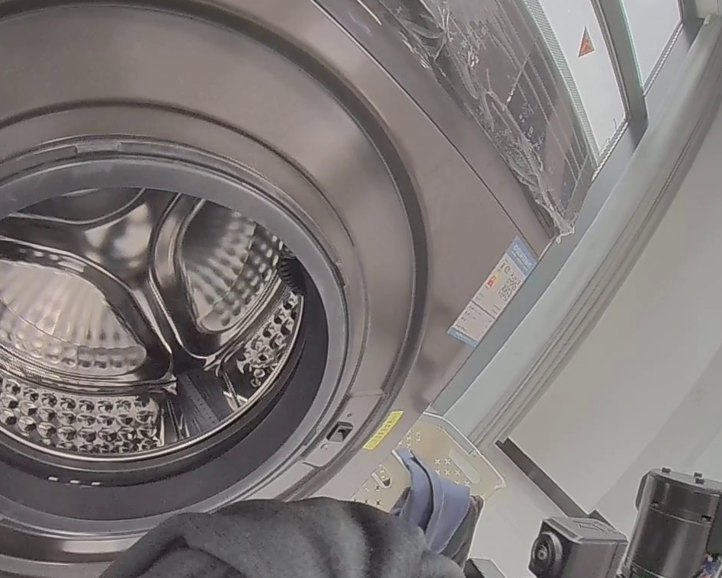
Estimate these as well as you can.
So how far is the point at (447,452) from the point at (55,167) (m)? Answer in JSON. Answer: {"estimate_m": 1.004}
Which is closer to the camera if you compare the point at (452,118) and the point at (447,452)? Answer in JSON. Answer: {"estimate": "point at (452,118)"}
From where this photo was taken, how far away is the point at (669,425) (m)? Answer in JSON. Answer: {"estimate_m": 1.790}
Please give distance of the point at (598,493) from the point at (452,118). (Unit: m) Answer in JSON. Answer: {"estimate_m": 2.475}
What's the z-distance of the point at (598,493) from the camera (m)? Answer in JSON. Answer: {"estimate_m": 1.907}
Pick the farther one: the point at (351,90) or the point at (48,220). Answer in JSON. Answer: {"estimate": "point at (48,220)"}
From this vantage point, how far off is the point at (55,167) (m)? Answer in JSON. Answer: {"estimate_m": 0.145}
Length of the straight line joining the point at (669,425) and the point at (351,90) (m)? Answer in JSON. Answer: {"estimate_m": 2.491}
